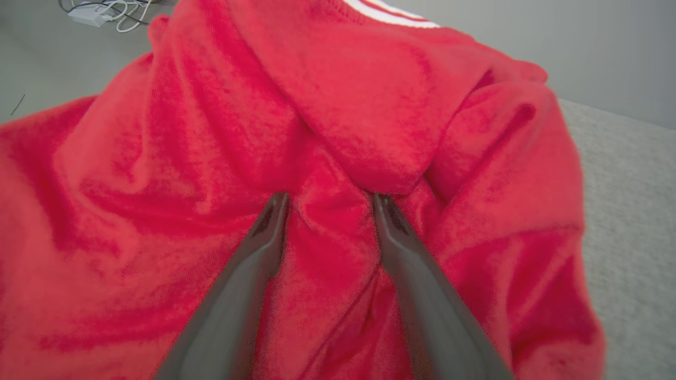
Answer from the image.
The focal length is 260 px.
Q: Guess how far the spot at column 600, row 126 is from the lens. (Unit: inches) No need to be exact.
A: around 5 in
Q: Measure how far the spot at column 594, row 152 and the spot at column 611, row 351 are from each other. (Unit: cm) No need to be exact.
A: around 8 cm
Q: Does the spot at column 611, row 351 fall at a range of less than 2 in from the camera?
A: no
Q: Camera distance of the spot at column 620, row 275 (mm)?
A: around 84 mm
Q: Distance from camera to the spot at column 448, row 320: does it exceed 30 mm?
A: yes
